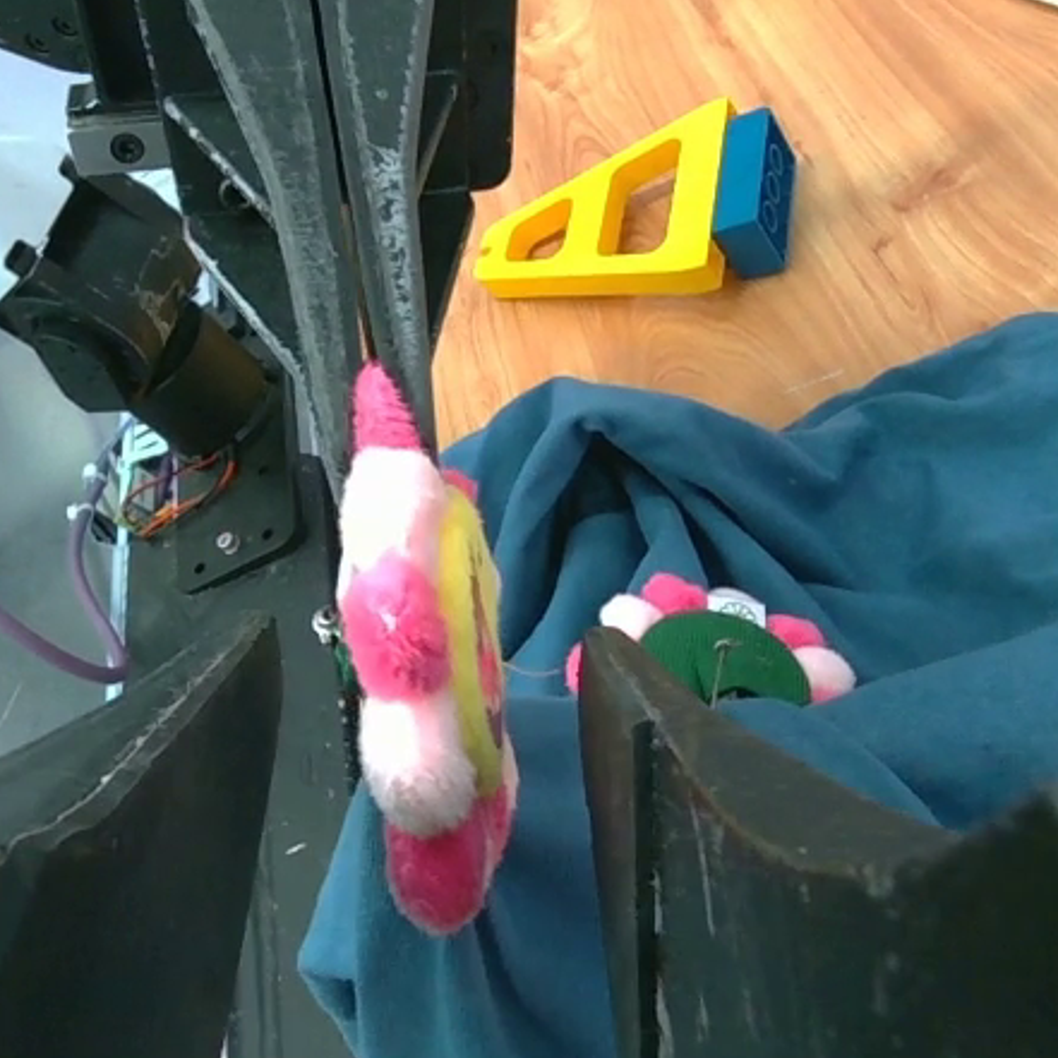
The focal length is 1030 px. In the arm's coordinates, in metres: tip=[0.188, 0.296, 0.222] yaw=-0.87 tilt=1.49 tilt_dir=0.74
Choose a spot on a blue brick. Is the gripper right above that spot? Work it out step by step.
Blue brick: at (756, 176)
Spot straight below the gripper: (771, 933)
Offset right in the picture ≈ 0.050 m
Offset up in the picture ≈ 0.273 m
Picture right, in the arm's axes = (cos(yaw), sin(yaw)) = (cos(-0.87), sin(-0.87)) = (0.645, -0.764)
Picture up, in the arm's axes = (-sin(yaw), cos(yaw)) = (0.764, 0.645)
Move = offset right * picture right + offset up * picture up = 0.050 * (0.645, -0.764) + 0.273 * (0.764, 0.645) = (0.241, 0.138) m
Goal = tip + move = (0.188, 0.296) + (0.241, 0.138) = (0.429, 0.434) m
Length of the move = sqrt(0.241^2 + 0.138^2) = 0.278 m
Lined up (within 0.02 m)? 0.278 >= 0.02, so no
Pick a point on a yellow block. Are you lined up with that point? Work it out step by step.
Yellow block: at (579, 212)
Spot straight below the gripper: (771, 933)
Offset right in the picture ≈ -0.027 m
Offset up in the picture ≈ 0.306 m
Picture right, in the arm's axes = (cos(yaw), sin(yaw)) = (cos(-0.87), sin(-0.87)) = (0.645, -0.764)
Picture up, in the arm's axes = (-sin(yaw), cos(yaw)) = (0.764, 0.645)
Move = offset right * picture right + offset up * picture up = -0.027 * (0.645, -0.764) + 0.306 * (0.764, 0.645) = (0.216, 0.218) m
Goal = tip + move = (0.188, 0.296) + (0.216, 0.218) = (0.404, 0.514) m
Length of the move = sqrt(0.216^2 + 0.218^2) = 0.307 m
Lined up (within 0.02 m)? 0.307 >= 0.02, so no
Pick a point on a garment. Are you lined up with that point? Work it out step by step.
Garment: at (1004, 519)
Spot straight below the gripper: (771, 933)
Offset right in the picture ≈ 0.091 m
Offset up in the picture ≈ 0.093 m
Picture right, in the arm's axes = (cos(yaw), sin(yaw)) = (cos(-0.87), sin(-0.87)) = (0.645, -0.764)
Picture up, in the arm's axes = (-sin(yaw), cos(yaw)) = (0.764, 0.645)
Move = offset right * picture right + offset up * picture up = 0.091 * (0.645, -0.764) + 0.093 * (0.764, 0.645) = (0.130, -0.010) m
Goal = tip + move = (0.188, 0.296) + (0.130, -0.010) = (0.318, 0.286) m
Length of the move = sqrt(0.130^2 + (-0.010)^2) = 0.130 m
Lined up (within 0.02 m)? 0.130 >= 0.02, so no
